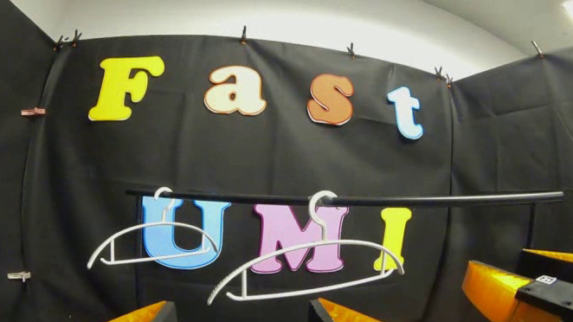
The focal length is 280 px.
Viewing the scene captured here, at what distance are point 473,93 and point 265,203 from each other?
123.5cm

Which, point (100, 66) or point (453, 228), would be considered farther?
point (453, 228)

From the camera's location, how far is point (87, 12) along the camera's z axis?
1.222m

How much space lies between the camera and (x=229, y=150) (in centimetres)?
97.7

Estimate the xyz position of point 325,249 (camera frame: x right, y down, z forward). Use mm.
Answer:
(144, 352, 928)

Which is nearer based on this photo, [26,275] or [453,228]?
[26,275]

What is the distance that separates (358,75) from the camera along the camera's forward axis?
116.0cm

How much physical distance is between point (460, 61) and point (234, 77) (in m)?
1.783

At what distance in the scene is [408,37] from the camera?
162.3cm

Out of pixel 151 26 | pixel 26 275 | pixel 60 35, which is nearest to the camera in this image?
pixel 26 275

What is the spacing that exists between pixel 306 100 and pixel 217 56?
41.8cm

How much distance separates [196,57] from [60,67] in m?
0.630

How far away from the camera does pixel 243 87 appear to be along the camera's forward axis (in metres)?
1.029

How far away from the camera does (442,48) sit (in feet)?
5.543

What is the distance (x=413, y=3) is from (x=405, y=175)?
5.946ft

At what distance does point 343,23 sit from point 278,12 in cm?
41.1

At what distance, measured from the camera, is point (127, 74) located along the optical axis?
92.1 cm

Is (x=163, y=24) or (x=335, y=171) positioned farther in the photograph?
(x=163, y=24)

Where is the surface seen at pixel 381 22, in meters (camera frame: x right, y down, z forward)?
(0.689, -1.077, 1.615)

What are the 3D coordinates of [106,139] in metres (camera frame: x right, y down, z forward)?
(-0.659, -0.101, 0.863)

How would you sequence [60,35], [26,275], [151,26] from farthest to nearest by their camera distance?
[151,26] > [60,35] > [26,275]

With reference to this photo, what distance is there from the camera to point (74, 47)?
2.915ft

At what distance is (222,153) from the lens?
3.182 ft
